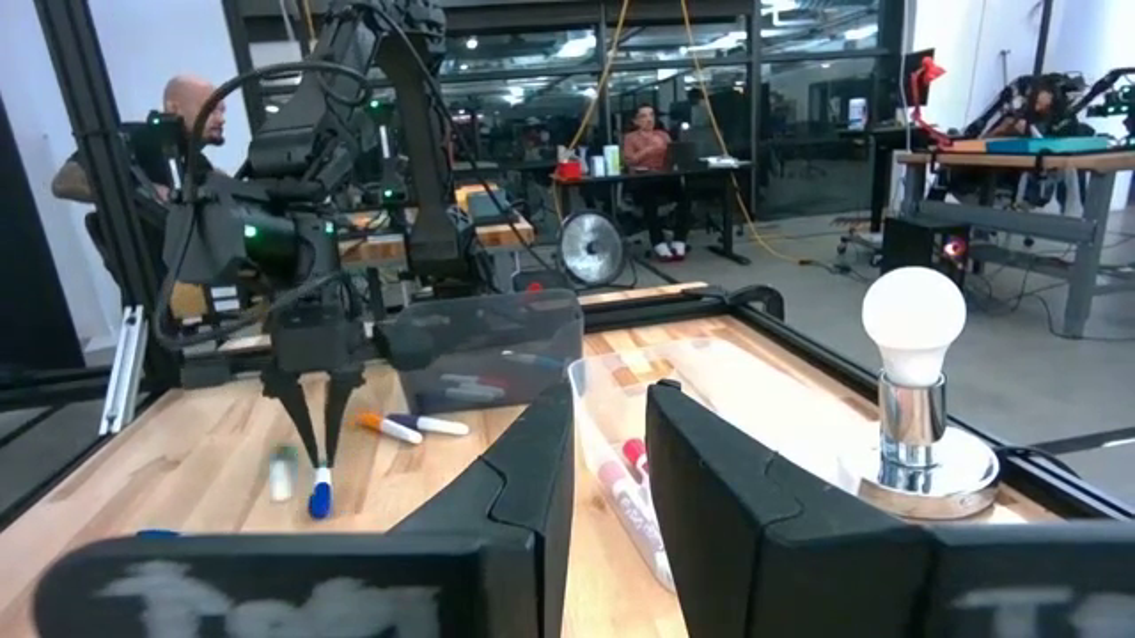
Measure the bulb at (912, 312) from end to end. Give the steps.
Physical size ≈ 7.1 cm
Opposite edges: (885, 371), (933, 271)
Size in the image = sqrt((933 - 885)^2 + (371 - 271)^2) = 111 px
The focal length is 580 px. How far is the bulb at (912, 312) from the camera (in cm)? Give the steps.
Depth = focal length * physical size / size in the image = 580 * 7.1 / 111 = 37.1 cm
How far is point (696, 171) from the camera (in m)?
3.732
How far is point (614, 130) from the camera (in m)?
3.986
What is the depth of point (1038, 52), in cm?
323.6
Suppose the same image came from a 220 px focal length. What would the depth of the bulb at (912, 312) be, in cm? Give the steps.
Depth = focal length * physical size / size in the image = 220 * 7.1 / 111 = 14.1 cm
